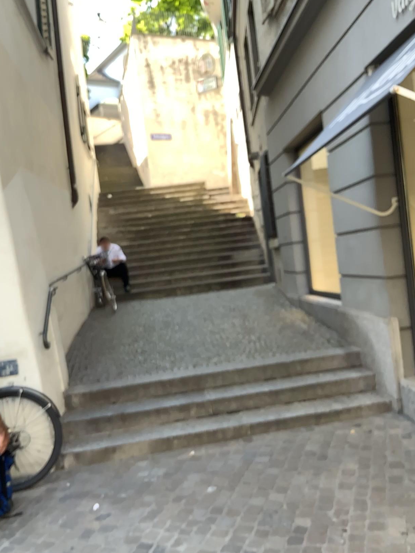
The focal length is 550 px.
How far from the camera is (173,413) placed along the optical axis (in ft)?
14.8

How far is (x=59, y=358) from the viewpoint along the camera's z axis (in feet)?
15.6

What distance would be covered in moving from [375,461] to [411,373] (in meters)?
1.01

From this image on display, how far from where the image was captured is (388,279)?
4531 mm

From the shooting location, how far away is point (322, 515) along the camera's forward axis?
2.98 meters

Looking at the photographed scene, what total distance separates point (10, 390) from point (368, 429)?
8.73ft

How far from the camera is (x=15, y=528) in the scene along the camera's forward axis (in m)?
3.24

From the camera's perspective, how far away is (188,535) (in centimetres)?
293

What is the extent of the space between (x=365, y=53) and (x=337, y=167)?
0.89 meters

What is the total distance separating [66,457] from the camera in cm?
409

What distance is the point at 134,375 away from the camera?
485 centimetres

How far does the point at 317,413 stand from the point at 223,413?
76cm

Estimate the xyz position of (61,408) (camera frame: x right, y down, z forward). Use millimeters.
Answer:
(-1211, 1096, 4546)

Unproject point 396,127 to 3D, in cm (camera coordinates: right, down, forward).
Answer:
(147, -116, 432)

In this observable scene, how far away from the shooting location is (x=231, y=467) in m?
3.76

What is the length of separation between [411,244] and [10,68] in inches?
144

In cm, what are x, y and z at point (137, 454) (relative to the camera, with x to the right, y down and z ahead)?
(-53, 135, 418)

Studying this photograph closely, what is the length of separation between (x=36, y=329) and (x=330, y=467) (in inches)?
95.4
